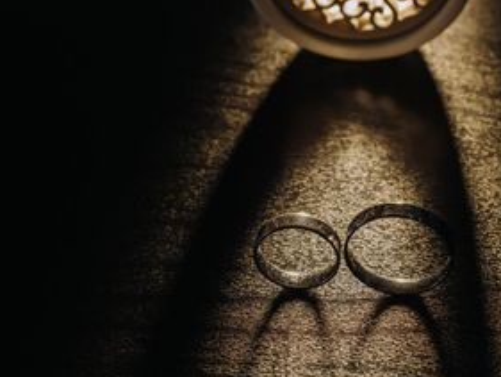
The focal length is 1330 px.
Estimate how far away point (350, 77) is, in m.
0.328
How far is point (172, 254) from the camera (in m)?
0.282
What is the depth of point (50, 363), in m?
0.260
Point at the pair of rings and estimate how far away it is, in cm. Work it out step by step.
Location: (352, 252)
Opposite edges: (254, 252), (451, 249)
Size in pixels = √((451 - 254)² + (252 - 249)²) = 197 px
Physical size ≈ 4.1 cm
Distance from the camera = focal length · physical size / size in pixels = 1330 · 4.1 / 197 = 27.7 cm
